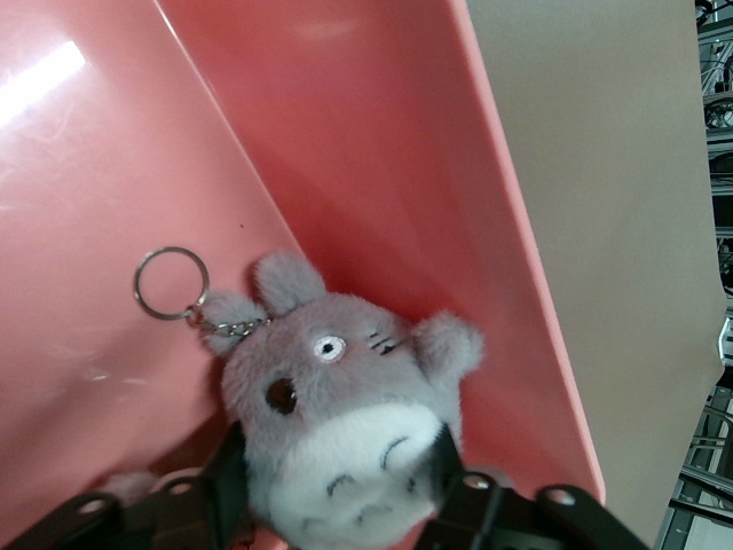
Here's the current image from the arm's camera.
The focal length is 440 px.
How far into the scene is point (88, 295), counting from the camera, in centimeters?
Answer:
13.2
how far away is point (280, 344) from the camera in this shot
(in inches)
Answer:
5.5
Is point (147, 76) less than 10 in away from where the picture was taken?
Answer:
yep
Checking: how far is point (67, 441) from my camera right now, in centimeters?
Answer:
13.2
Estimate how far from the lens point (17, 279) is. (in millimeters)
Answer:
121
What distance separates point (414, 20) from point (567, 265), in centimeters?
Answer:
27.6
